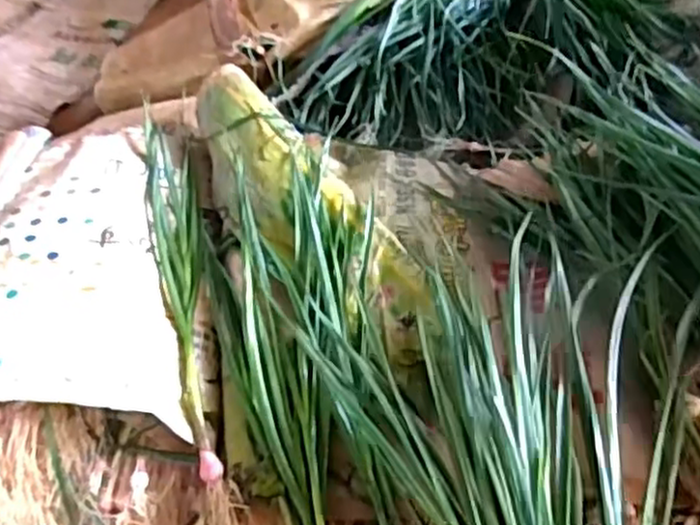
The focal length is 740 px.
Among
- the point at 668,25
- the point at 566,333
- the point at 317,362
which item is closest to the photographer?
the point at 566,333

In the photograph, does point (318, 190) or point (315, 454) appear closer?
point (315, 454)

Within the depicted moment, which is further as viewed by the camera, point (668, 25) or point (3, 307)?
point (668, 25)

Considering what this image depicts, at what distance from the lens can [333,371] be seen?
59.7 cm

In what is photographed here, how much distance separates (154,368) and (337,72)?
0.52 m

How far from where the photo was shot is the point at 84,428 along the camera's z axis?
1.956 feet

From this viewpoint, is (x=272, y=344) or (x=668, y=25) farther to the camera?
(x=668, y=25)

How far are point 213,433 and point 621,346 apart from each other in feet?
1.08

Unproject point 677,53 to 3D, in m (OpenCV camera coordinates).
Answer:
(0.395, -0.253, 0.898)

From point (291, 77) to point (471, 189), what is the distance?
374mm

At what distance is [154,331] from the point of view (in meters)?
0.64

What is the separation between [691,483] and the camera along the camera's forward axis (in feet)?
1.68

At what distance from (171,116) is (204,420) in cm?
41.8

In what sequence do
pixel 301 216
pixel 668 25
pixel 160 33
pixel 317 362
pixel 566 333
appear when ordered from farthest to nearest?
pixel 160 33 > pixel 668 25 > pixel 301 216 > pixel 317 362 > pixel 566 333

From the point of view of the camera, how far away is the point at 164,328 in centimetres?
64.6

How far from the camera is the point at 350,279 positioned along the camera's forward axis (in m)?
0.67

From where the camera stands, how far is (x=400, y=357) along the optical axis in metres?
0.62

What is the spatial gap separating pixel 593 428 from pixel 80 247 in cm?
46.4

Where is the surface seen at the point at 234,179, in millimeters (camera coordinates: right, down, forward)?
(-116, -83, 742)

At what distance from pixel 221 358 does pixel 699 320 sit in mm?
390

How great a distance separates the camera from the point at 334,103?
997mm

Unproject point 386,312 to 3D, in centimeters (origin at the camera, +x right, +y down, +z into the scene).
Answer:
(3.2, 4.3, 64.8)

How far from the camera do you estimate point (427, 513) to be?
1.506 ft
